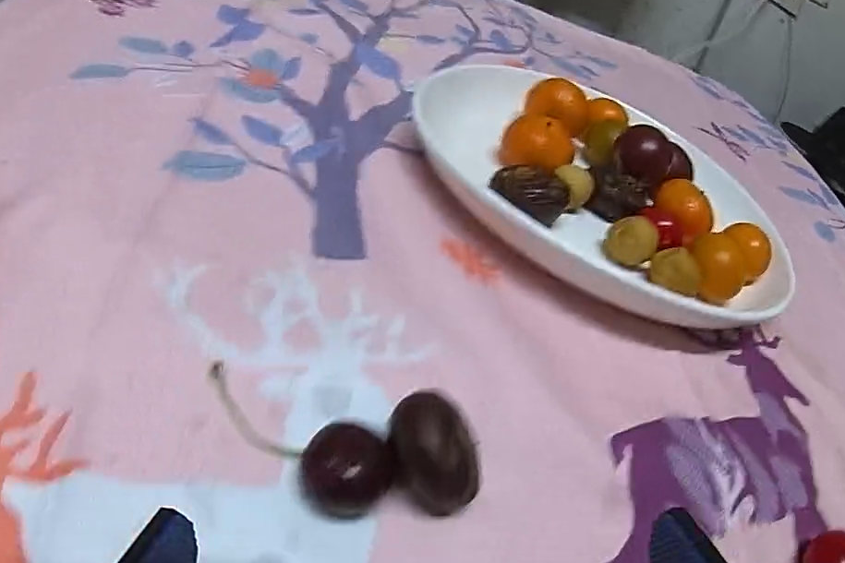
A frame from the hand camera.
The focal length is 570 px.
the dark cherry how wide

The span of the dark cherry from edge to edge is 0.029 meters.

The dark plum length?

The real-world length of the dark plum comes to approximately 0.039 meters.

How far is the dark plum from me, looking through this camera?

The dark plum has a depth from the camera of 0.160 meters.

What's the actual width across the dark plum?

The width across the dark plum works out to 0.025 meters.

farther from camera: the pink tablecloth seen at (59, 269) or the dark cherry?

Comparing the dark cherry and the pink tablecloth, the more distant object is the pink tablecloth.

